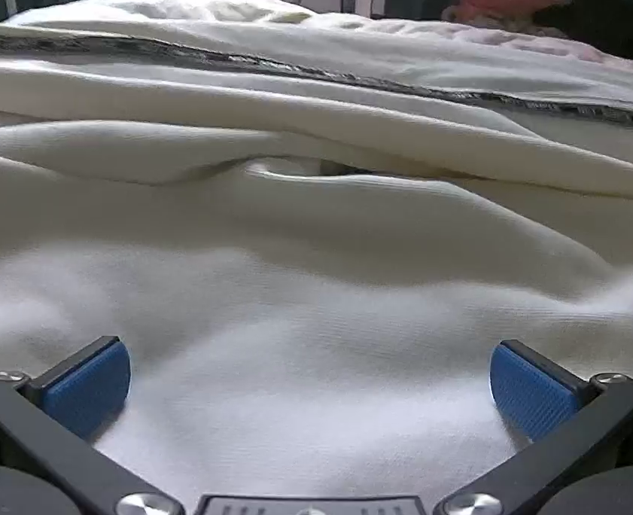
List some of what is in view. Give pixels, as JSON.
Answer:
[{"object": "garment", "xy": [306, 228]}]

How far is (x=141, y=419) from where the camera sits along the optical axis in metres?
0.131

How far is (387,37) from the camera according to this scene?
424mm

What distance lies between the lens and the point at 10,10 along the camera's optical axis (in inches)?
55.36

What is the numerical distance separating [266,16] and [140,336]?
1.234 ft

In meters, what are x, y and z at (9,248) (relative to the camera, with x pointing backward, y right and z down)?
(-0.179, -0.109, -0.001)

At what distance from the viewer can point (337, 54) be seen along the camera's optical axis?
40.4 centimetres

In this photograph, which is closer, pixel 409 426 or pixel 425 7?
pixel 409 426

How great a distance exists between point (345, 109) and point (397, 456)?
6.87 inches

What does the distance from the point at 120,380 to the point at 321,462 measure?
0.052 metres

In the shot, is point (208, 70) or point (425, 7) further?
point (425, 7)

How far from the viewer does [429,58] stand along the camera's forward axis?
0.418 metres

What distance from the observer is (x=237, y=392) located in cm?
14.6

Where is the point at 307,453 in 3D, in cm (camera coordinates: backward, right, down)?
(-12.8, -0.2, 4.7)

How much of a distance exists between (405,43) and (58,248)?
13.25 inches

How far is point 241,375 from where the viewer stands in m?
0.151

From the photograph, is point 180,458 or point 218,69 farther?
point 218,69

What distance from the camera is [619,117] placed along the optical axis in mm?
320
